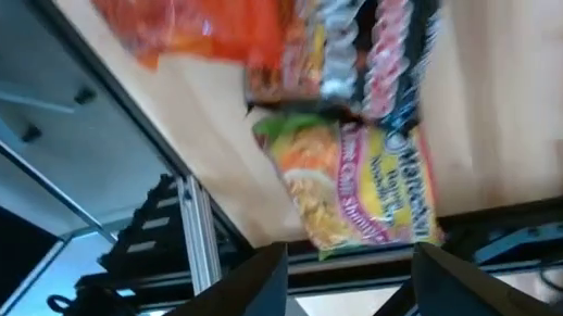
With respect to the fingers, the packet near x=360, y=189 is located on the right.
The remaining forward travel before the fingers are even with the packet near x=360, y=189 is 13.4cm.
